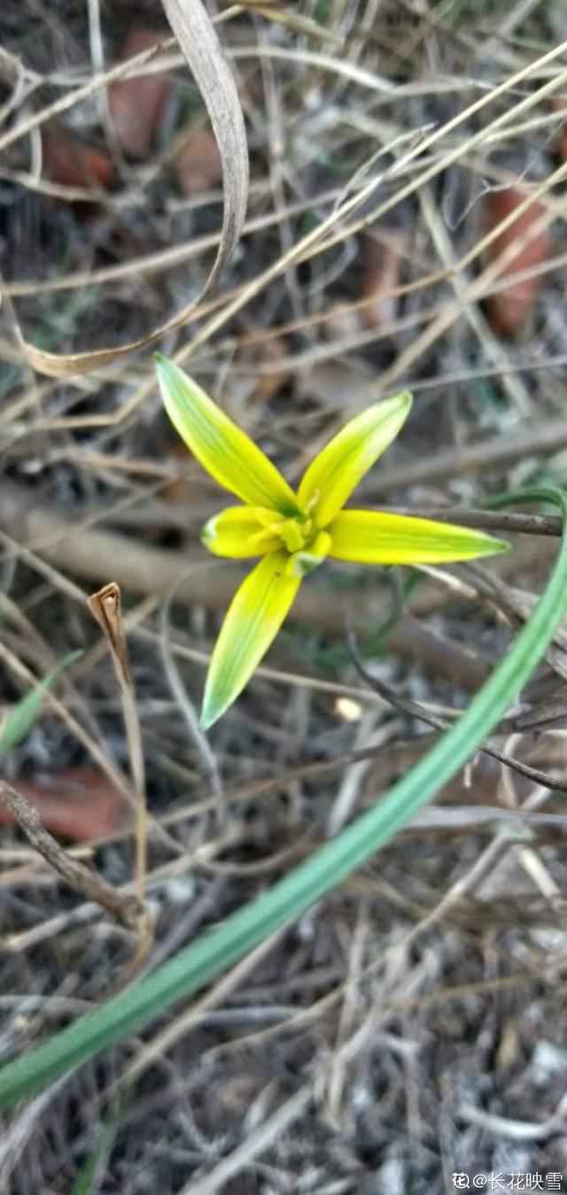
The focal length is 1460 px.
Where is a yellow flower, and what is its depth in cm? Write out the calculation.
Location: (296, 522)
Edges: (202, 727), (407, 393)
Size in the image = sqrt((407 - 202)^2 + (727 - 393)^2) = 392 px
Physical size: about 3.1 cm
Depth = focal length * physical size / size in the image = 1460 * 3.1 / 392 = 11.5 cm
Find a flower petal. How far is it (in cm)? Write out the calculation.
Location: (405, 539)
Edges: (330, 535), (508, 546)
Size in the image = sqrt((508 - 330)^2 + (546 - 535)^2) = 178 px
Physical size: about 1.4 cm
Depth = focal length * physical size / size in the image = 1460 * 1.4 / 178 = 11.5 cm
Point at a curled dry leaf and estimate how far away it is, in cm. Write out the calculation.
Location: (524, 258)
Edges: (511, 335), (516, 187)
Size in the image = sqrt((516 - 511)^2 + (335 - 187)^2) = 148 px
Physical size: about 2.0 cm
Depth = focal length * physical size / size in the image = 1460 * 2.0 / 148 = 19.7 cm
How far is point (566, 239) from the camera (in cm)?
20.0
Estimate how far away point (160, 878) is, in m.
0.18
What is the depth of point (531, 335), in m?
0.21
